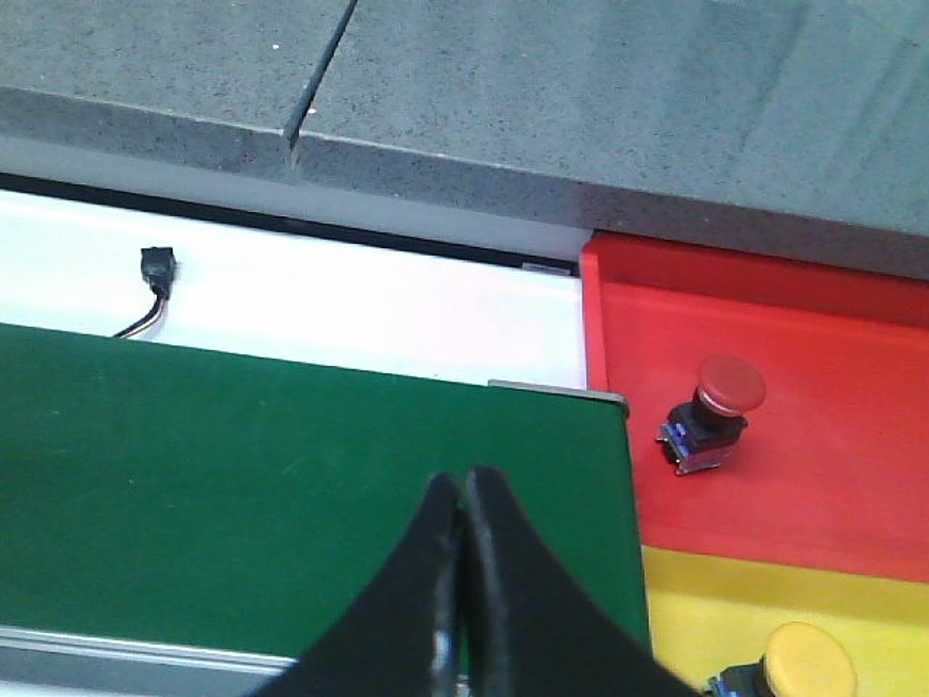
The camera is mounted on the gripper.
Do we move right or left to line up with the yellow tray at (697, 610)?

The yellow tray at (697, 610)? right.

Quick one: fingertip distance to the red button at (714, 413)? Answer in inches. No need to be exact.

Something like 13in.

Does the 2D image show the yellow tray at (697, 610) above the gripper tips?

No.

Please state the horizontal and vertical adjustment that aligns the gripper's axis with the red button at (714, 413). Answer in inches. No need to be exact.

Shift 5in to the right and 4in down.

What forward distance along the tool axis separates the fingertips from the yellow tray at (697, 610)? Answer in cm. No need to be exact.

The yellow tray at (697, 610): 21cm.

